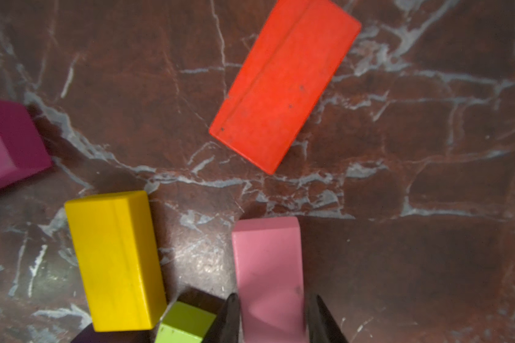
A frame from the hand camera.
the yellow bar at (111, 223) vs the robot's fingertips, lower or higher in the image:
higher
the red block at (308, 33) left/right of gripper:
right
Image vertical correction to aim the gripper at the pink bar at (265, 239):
up
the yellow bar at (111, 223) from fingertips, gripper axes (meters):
left by 0.07, up by 0.03 and forward by 0.01
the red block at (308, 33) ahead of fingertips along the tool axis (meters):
0.03
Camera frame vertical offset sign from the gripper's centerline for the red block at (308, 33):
up
